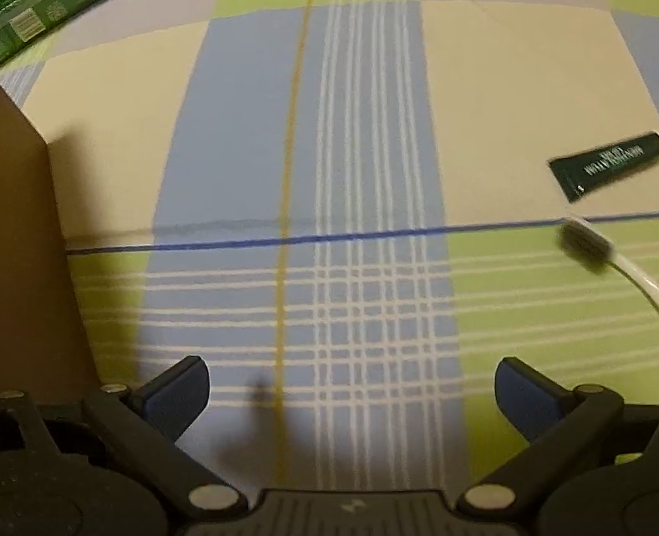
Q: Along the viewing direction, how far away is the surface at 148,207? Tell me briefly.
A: That's 9.1 inches.
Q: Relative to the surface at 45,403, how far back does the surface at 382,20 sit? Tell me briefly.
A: About 4.9 inches further away.
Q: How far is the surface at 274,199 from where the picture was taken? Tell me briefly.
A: Somewhere near 8.8 inches.
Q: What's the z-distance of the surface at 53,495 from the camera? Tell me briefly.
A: It's roughly 2.2 inches from the lens.
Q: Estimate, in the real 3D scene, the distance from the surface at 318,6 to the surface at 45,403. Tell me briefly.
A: Somewhere around 10.9 inches.
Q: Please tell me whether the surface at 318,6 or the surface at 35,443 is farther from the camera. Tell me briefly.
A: I'd go with the surface at 318,6.
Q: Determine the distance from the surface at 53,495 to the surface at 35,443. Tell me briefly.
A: They're about 0.7 inches apart.
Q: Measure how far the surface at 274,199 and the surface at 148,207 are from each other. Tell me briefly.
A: Close to 2.7 inches.
